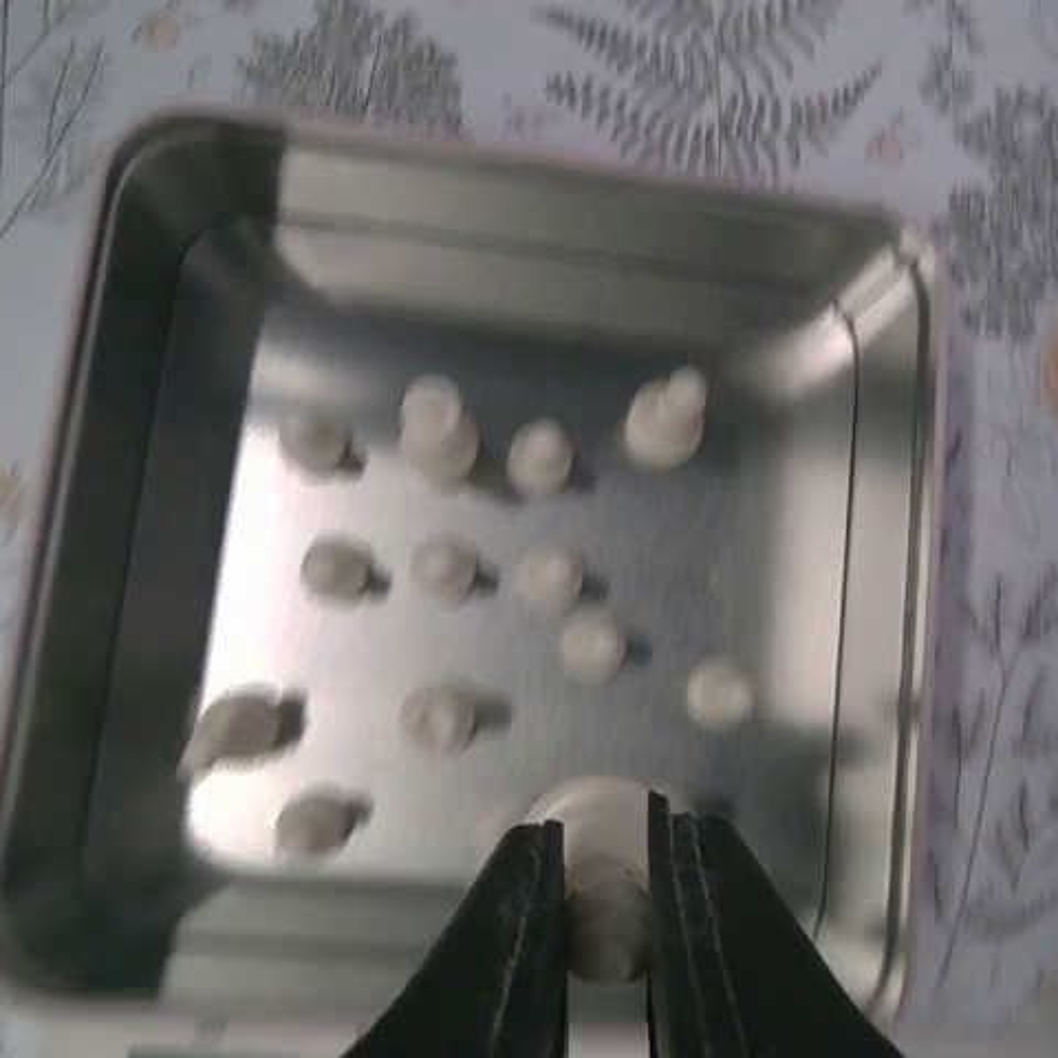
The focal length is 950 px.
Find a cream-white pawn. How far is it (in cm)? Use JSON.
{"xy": [666, 406], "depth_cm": 23.1}
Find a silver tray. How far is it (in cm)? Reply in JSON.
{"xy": [329, 263], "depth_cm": 24.6}
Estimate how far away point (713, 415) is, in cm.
25.4
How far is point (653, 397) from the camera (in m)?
0.240
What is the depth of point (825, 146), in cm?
27.2
